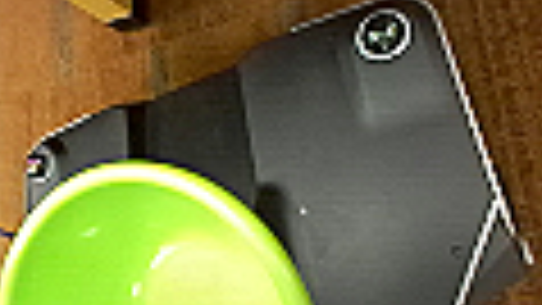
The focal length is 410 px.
whats closer to the camera pixel (466, 270) or the green bowl near (148, 284)
The green bowl near (148, 284)

Which of these is closer to the viewer: pixel (375, 116) or pixel (170, 129)?
Pixel (375, 116)

Where along the depth axis is pixel (43, 157), counting from the camera? No need to be exact. Say it as you would aloud.
Sixty-two centimetres

Estimate the camera's range to pixel (311, 184). No need to be exact. Say it as you would aloud.
Forty-four centimetres

depth from camera for pixel (425, 229)
No need to be exact. Say it as you would aloud.
Thirty-nine centimetres

What is the distance between the camera and pixel (66, 293)? No need to be exact. Say it as you would aloud.
Fourteen centimetres

Judging from the image, how far is pixel (170, 129) from the green bowl near (148, 284)? No need to be exact. Say it as you would aloud.
Forty-five centimetres

